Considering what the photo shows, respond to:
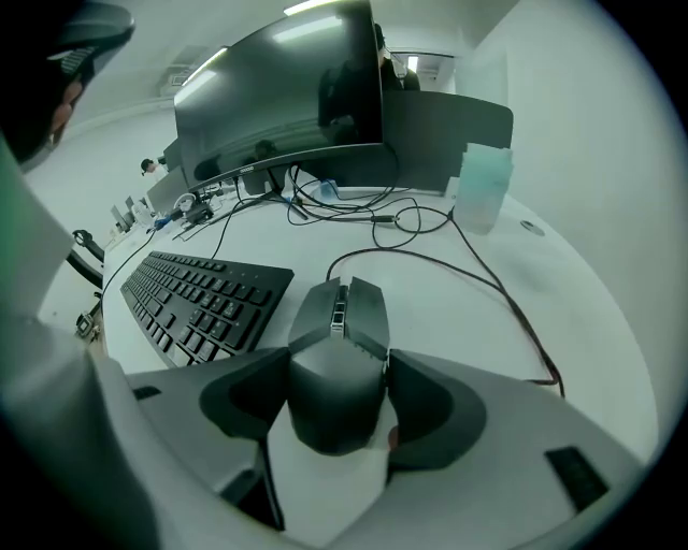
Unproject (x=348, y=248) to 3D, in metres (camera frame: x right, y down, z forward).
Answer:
(0.006, -0.032, 0.215)

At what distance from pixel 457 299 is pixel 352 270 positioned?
4.50 inches

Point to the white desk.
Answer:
(558, 302)

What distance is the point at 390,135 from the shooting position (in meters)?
0.309

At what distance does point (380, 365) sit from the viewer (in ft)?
0.311

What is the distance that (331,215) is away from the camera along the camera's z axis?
11.87 inches

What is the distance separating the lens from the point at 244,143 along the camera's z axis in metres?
0.278

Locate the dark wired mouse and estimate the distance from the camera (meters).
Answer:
[339, 343], 0.100 meters

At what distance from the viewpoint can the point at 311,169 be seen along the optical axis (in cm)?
41.5

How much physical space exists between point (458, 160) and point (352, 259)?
374 millimetres

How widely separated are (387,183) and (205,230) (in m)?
0.507

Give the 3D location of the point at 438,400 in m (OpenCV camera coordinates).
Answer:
(0.042, 0.057, 0.055)

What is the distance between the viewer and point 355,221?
270mm

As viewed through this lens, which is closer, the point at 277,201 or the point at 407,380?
the point at 407,380

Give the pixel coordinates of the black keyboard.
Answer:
[200, 295]

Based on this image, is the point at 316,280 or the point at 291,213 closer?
the point at 316,280

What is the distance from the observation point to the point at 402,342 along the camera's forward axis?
4.66 inches

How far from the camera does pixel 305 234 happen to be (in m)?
0.255

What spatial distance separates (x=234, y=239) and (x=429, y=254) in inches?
13.41

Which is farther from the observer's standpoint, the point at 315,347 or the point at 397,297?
the point at 397,297
